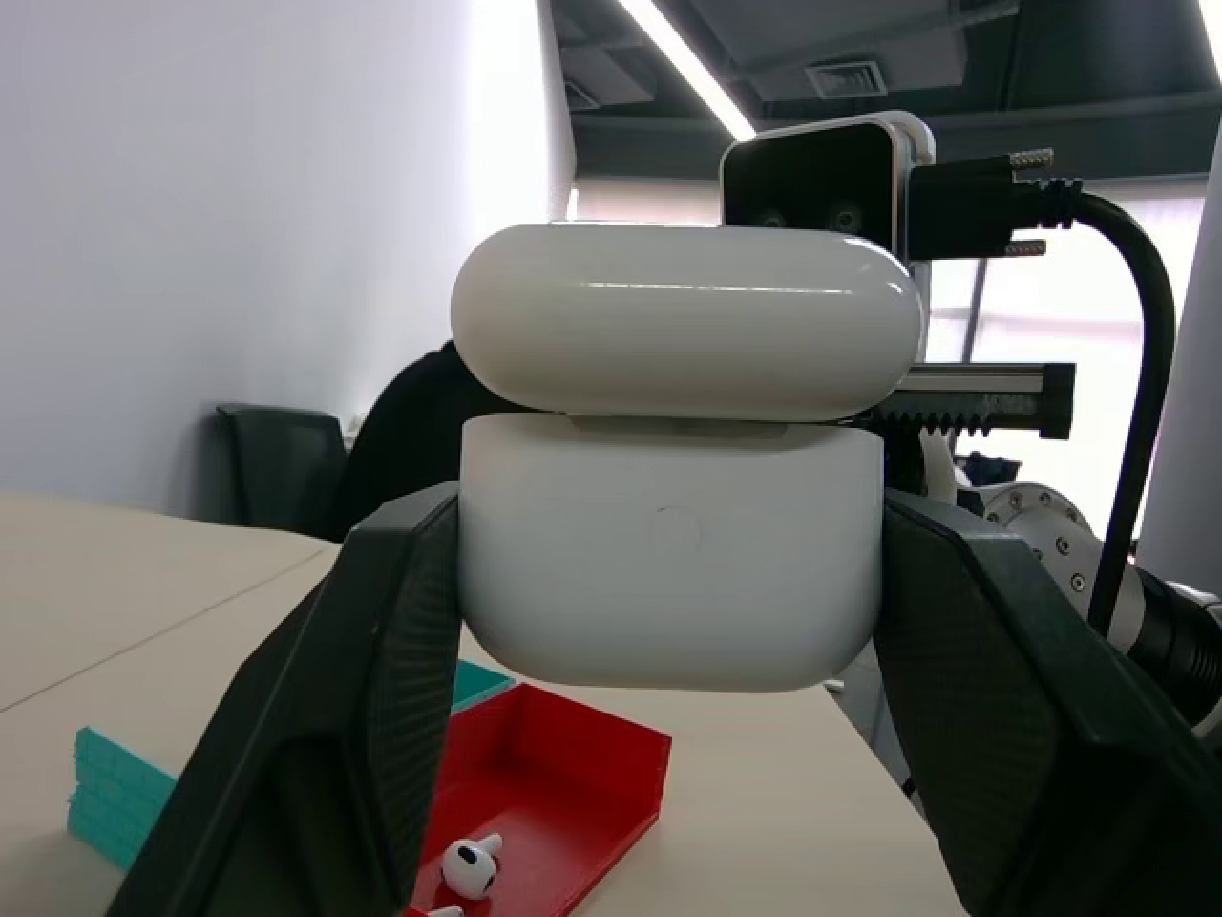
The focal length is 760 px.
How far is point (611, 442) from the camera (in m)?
0.087
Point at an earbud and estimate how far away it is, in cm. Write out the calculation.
Pixel: (468, 868)
Opposite edges: (442, 866), (495, 866)
Size in the image = 495 − 442 = 53 px
True size ≈ 1.8 cm
Depth = focal length × true size ÷ size in the image = 760 × 1.8 ÷ 53 = 25.8 cm
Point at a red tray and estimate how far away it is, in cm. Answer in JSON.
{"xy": [548, 772], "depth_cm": 36.9}
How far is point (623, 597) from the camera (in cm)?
8.6
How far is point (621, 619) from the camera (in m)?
0.086
